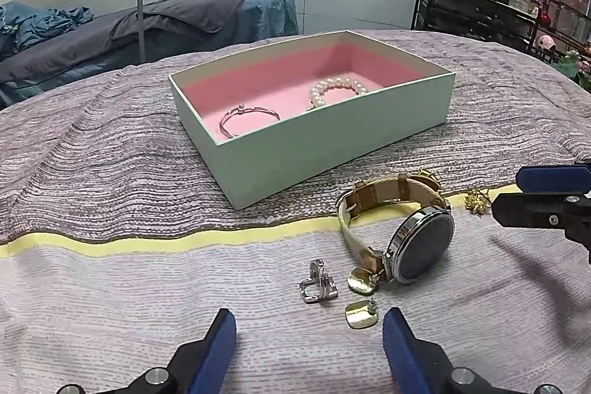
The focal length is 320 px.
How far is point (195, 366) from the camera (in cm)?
8.0
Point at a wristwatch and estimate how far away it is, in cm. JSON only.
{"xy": [421, 239], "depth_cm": 13.4}
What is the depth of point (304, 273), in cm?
15.6
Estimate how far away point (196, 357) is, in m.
0.084
